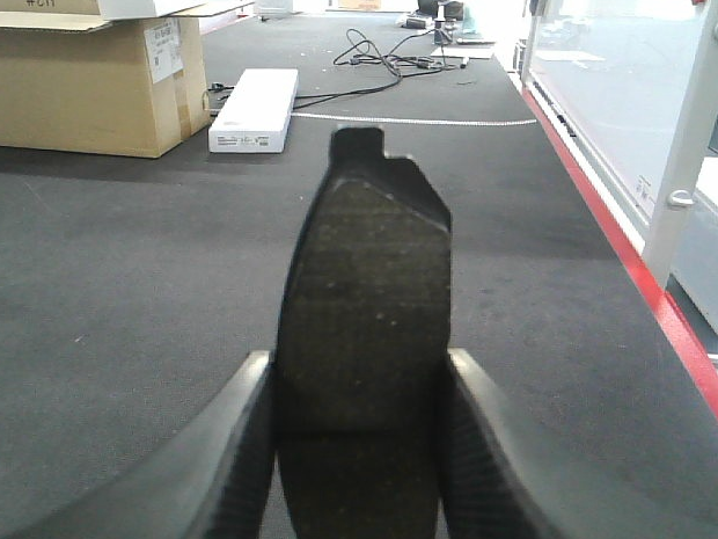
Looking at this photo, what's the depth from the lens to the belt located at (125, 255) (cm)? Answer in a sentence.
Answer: From the viewpoint of this photo, the belt located at (125, 255) is 74.3 centimetres away.
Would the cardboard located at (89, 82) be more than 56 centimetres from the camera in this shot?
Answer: yep
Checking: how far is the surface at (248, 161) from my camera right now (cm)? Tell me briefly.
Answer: The depth of the surface at (248, 161) is 105.4 centimetres.
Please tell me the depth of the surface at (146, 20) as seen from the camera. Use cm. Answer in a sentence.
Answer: Looking through the camera, the surface at (146, 20) is about 95.7 centimetres away.
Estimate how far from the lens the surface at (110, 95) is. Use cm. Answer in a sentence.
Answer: The surface at (110, 95) lies at roughly 100.7 centimetres from the camera.
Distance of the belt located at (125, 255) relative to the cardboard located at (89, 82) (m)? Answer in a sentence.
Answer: The distance of the cardboard located at (89, 82) from the belt located at (125, 255) is about 0.438 metres.
